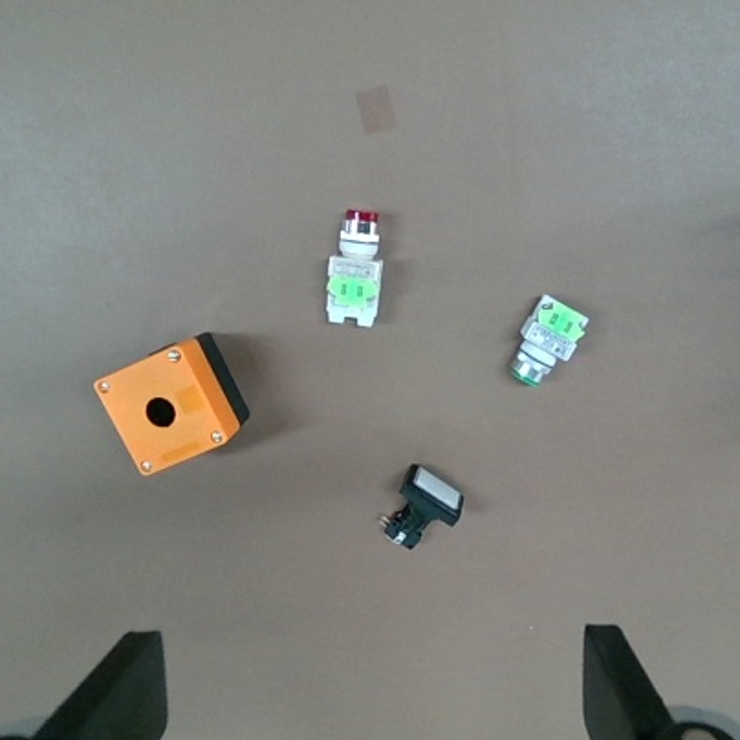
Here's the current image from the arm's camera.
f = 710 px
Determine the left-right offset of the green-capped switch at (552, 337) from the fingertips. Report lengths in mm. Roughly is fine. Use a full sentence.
The side-to-side move that centers the gripper on the green-capped switch at (552, 337) is 103 mm to the right.
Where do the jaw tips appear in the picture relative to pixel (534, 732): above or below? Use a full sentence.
The jaw tips appear above pixel (534, 732) in the picture.
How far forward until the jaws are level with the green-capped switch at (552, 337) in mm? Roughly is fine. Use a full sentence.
To be level with the green-capped switch at (552, 337), the gripper must still advance 356 mm.
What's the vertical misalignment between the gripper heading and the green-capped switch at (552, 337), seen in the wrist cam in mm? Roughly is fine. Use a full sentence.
The gripper's vertical error to the green-capped switch at (552, 337), expressed in its own frame, is 59 mm up.
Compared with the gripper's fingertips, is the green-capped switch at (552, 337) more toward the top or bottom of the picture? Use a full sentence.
The green-capped switch at (552, 337) is nearer the top of the picture than the gripper's fingertips.
